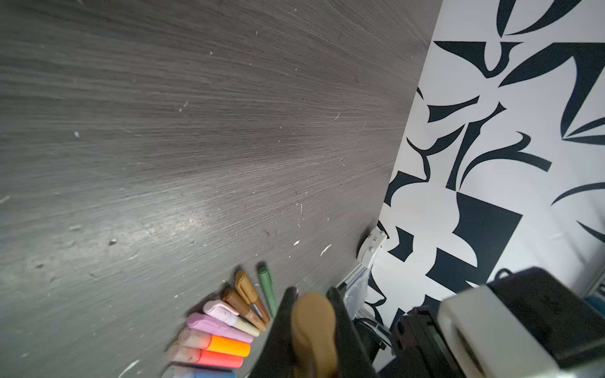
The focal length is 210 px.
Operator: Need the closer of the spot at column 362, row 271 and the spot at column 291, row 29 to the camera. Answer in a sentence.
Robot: That would be the spot at column 291, row 29.
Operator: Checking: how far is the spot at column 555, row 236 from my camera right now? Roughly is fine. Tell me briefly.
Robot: Around 460 mm.
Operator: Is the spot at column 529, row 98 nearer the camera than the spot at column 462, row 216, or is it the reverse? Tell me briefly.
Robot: The spot at column 529, row 98, it seems.
